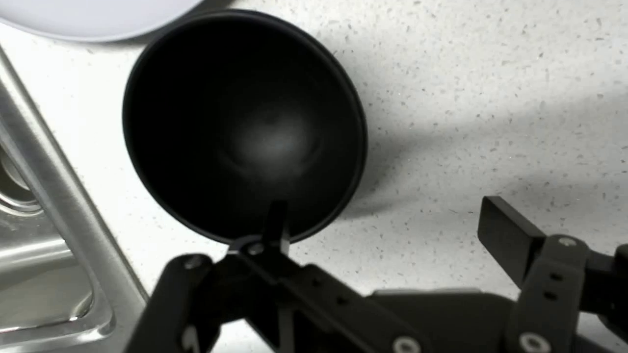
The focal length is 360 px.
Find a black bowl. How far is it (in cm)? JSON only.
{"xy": [243, 113], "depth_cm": 22.1}
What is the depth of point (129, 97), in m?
0.17
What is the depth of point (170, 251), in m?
0.29
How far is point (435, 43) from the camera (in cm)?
20.3
